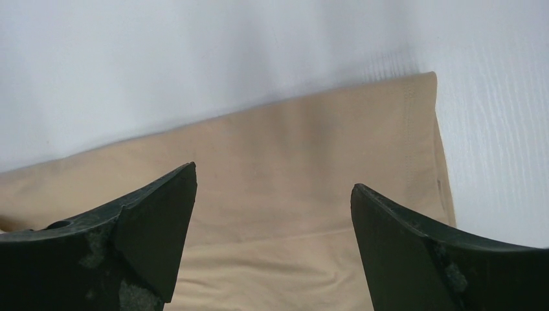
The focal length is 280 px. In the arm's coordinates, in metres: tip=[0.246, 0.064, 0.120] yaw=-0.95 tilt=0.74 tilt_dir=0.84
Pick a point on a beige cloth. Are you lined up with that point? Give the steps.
Beige cloth: pixel (283, 155)
Going straight down, the gripper lands at: (296, 156)
Gap right in the picture ≈ -0.012 m
Gap up in the picture ≈ 0.000 m
Picture right, in the arm's axes = (cos(yaw), sin(yaw)) = (cos(-0.95), sin(-0.95)) = (0.582, -0.813)
Picture up, in the arm's axes = (-sin(yaw), cos(yaw)) = (0.813, 0.582)
Move = gap right × picture right + gap up × picture up = -0.012 × (0.582, -0.813) + 0.000 × (0.813, 0.582) = (-0.007, 0.010) m
New position = tip + move = (0.246, 0.064) + (-0.007, 0.010) = (0.239, 0.074) m
Distance to move = √((-0.007)² + 0.010²) = 0.012 m
Lined up (within 0.02 m)? 0.012 < 0.02, so yes
